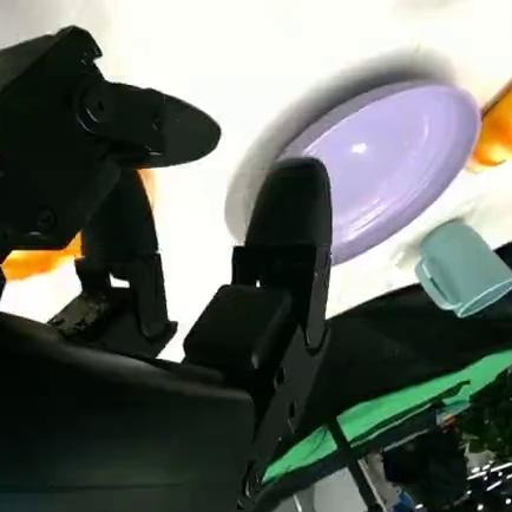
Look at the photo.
**Question:** Does the mug measure wider than 7 centimeters across?
a: Yes
b: No
**Answer:** a: Yes

**Question:** If I drew a straight line from the plate located at column 394, row 165 to the mug located at column 465, row 277, how long would it be?
a: 19.5 centimeters
b: 9.2 centimeters
**Answer:** a: 19.5 centimeters

**Question:** Say the depth of the mug.
a: 13.4 centimeters
b: 25.9 centimeters
c: 50.2 centimeters
**Answer:** c: 50.2 centimeters

